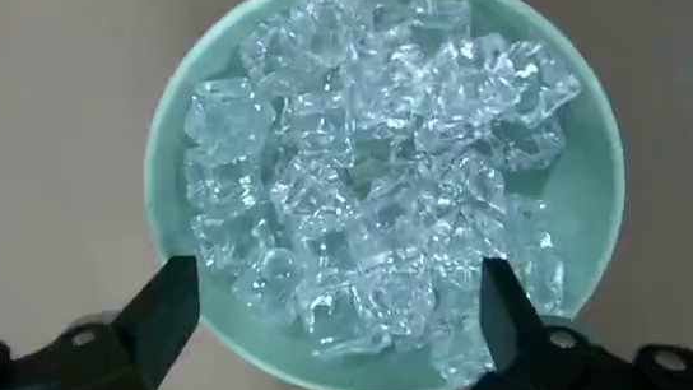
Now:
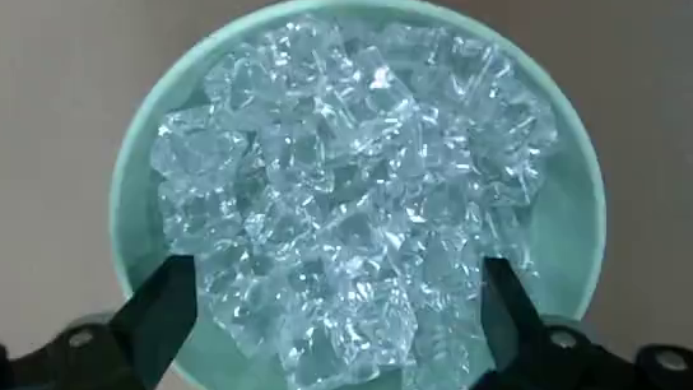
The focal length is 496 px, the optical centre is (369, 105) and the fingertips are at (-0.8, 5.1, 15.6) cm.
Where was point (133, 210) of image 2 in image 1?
[168, 177]
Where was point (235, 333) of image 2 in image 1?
[251, 302]
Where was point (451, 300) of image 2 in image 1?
[474, 271]
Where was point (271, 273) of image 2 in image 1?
[294, 241]
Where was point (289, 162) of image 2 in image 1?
[316, 132]
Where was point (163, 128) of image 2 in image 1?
[196, 96]
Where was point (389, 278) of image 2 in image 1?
[410, 249]
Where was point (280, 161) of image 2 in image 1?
[307, 131]
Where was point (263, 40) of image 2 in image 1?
[292, 7]
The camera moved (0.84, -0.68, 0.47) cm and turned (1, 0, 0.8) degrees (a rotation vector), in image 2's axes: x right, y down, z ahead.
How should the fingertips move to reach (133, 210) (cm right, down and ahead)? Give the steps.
Same point in image 1: (168, 177)
Lens distortion: small
Corrected for the turn = (168, 177) rotated by (-1, 0, -0.8) degrees = (169, 189)
Disparity in x = 169 − 133 = 36 px
Pixels from centre = 169 − 369 = -200 px
Depth = (focal length × move right − pixels from centre × move ahead) / disparity = (496 × 0.84 − (-200) × 0.47) / 36 = (416.64 − (-94)) / 36 = 510.64 / 36 = 14.2 cm
Right of the camera = (x − centre x) × depth / focal length = (133 − 369) × 14.2 / 496 = -6.8 cm
Down from the camera = (y − centre y) × depth / focal length = (210 − 105) × 14.2 / 496 = 3.0 cm
Offset = (right, down, depth) − fingertips = (-6.8, 3.0, 14.2) − (-0.8, 5.1, 15.6) = (-6.0, -2.1, -1.4) cm
Between the fingers? no
